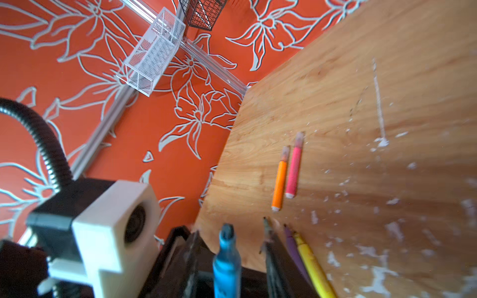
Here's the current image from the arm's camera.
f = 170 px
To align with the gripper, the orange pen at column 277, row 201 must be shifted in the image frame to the left.
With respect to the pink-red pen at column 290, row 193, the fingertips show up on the left side of the frame.
